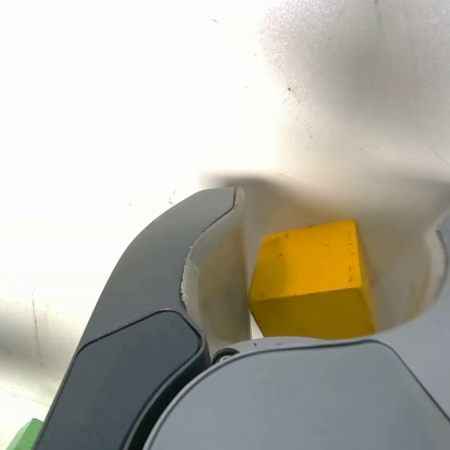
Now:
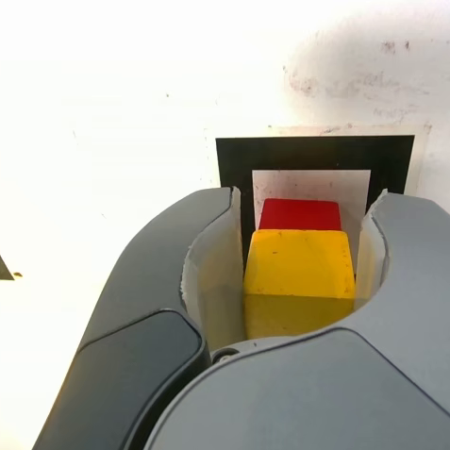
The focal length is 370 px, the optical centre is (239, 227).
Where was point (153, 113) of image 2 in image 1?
hidden
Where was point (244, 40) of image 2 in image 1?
hidden
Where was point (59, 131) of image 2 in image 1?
[20, 315]
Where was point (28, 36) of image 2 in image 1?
[17, 264]
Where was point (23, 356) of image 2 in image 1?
out of view
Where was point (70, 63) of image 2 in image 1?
[46, 290]
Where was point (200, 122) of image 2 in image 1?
hidden
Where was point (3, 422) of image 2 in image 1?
out of view
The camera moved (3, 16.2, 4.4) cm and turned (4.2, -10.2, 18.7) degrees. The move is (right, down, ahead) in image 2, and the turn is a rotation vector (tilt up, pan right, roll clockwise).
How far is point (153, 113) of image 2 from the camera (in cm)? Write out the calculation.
In image 1: hidden, so can't triangulate
Estimated depth ≈ 18.9 cm
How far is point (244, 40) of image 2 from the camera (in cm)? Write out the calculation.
In image 1: hidden, so can't triangulate
Estimated depth ≈ 16.3 cm
